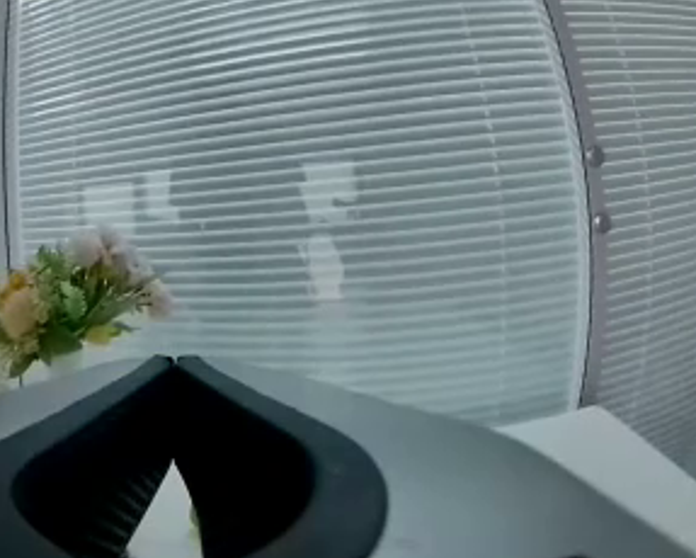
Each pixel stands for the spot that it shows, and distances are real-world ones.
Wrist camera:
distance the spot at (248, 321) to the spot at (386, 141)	14.3 inches
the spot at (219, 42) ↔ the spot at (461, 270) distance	21.5 inches
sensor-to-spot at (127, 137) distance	20.4 inches
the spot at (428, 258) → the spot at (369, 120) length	9.2 inches
